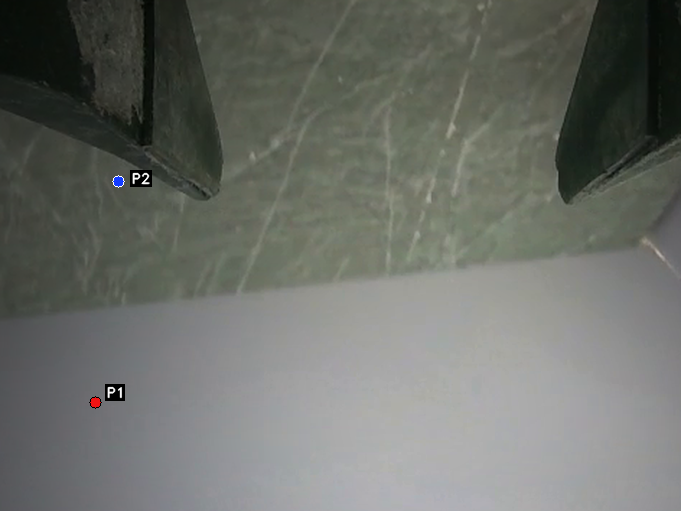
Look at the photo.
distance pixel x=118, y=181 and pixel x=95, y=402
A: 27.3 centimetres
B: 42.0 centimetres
A
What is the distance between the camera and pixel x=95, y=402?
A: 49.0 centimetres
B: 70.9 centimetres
B
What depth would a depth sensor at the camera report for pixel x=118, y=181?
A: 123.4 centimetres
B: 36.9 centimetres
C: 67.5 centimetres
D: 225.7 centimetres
C
